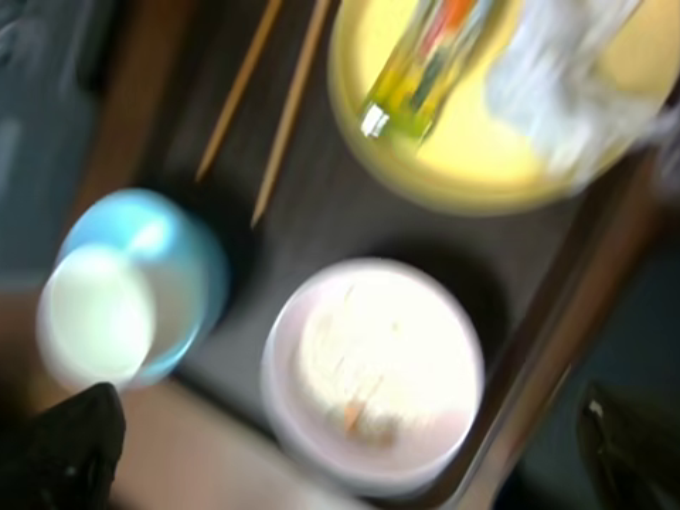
**Question:** Which is the more distant of point (536,140) and point (189,115)?
**Answer:** Point (189,115)

**Question:** What's farther from the viewpoint: point (556,367) or point (68,480)?
**Answer:** Point (556,367)

**Question:** I need the actual distance from point (536,140) to point (472,201), not the on-screen one. Use centimetres. A rough figure will do. Say it as you would aloud.
**Answer:** Five centimetres

**Question:** So how far away from us is point (472,201) in this picture? Use centimetres. A rough figure will do. Say it as you would aloud.
**Answer:** Twenty-seven centimetres

